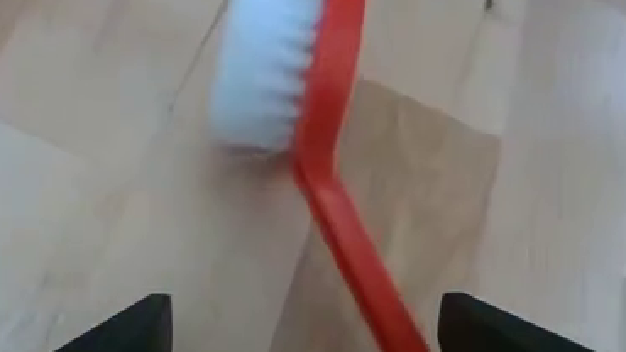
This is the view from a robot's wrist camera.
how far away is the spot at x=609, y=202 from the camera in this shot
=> In camera coordinates, the spot at x=609, y=202 has a depth of 171 millimeters.
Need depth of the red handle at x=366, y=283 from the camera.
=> The range from the camera to the red handle at x=366, y=283 is 114 millimeters.
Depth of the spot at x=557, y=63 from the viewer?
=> Looking through the camera, the spot at x=557, y=63 is about 189 millimeters away.
